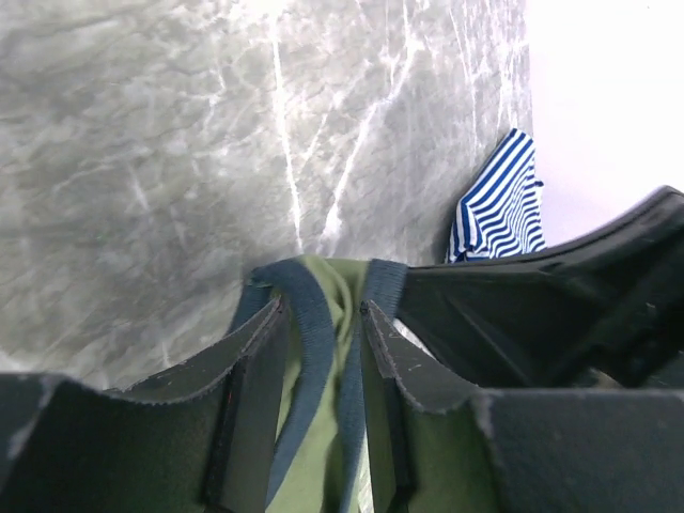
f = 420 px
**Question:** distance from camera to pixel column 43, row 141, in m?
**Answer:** Somewhere near 0.126 m.

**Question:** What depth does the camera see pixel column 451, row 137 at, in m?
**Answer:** Close to 0.330 m.

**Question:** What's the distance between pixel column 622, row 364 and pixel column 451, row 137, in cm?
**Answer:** The distance is about 24.0 cm.

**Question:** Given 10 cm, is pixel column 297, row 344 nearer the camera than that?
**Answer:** No

